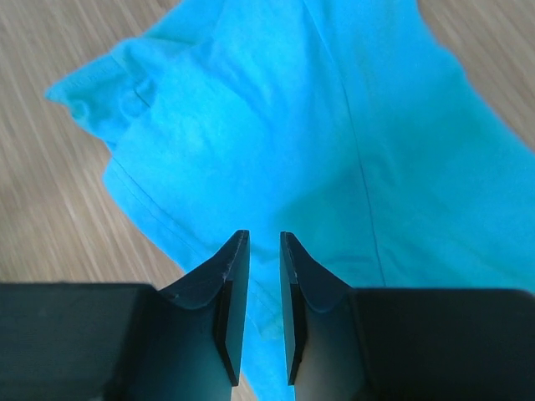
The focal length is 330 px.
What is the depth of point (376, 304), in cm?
3.4
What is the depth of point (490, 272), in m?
0.171
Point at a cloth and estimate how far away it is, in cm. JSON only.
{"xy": [320, 120], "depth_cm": 19.8}
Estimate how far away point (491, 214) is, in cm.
17.2
